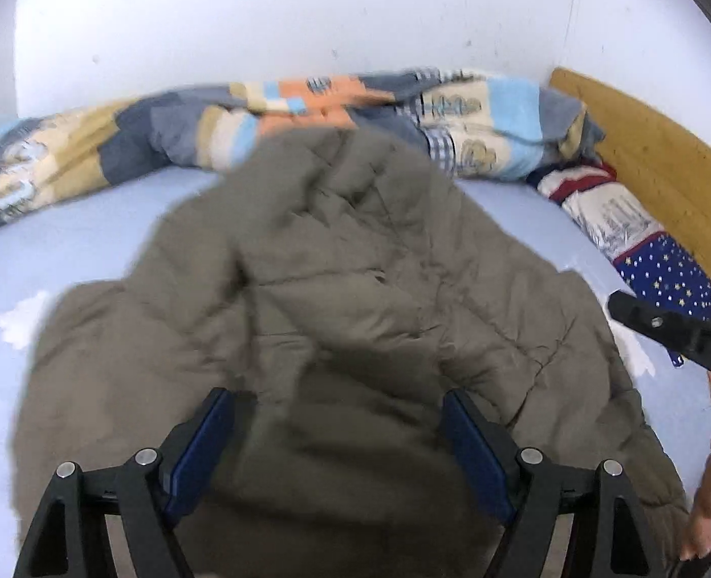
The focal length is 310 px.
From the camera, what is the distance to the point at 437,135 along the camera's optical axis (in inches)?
19.23

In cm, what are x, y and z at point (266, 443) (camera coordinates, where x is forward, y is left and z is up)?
(10.1, 3.2, -5.6)

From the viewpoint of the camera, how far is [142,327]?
12.3cm

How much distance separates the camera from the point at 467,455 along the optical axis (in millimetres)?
80

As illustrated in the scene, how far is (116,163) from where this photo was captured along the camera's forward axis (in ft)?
1.19

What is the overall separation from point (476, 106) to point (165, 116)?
22.82 inches

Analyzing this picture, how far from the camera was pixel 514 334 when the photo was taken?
15.7cm

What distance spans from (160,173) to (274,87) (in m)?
0.26

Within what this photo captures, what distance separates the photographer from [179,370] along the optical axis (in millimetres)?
114

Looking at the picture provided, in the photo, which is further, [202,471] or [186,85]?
[186,85]

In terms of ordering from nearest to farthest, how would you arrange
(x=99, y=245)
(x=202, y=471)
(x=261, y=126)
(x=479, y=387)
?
(x=202, y=471)
(x=479, y=387)
(x=99, y=245)
(x=261, y=126)

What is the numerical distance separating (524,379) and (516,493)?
0.10 m

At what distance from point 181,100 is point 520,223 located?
59.8 centimetres

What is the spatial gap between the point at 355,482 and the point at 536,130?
0.69 metres

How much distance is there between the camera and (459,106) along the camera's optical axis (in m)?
0.54

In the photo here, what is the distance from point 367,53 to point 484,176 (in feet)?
1.80

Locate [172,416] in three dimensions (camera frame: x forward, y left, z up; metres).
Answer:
(0.100, 0.072, -0.050)

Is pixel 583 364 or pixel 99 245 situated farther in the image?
pixel 99 245

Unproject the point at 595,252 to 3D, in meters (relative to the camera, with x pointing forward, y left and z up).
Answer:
(0.486, -0.481, 0.080)

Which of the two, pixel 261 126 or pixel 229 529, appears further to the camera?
pixel 261 126

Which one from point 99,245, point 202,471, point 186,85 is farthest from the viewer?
point 186,85

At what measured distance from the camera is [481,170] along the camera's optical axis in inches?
21.32

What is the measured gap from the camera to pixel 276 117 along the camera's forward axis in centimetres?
44.3
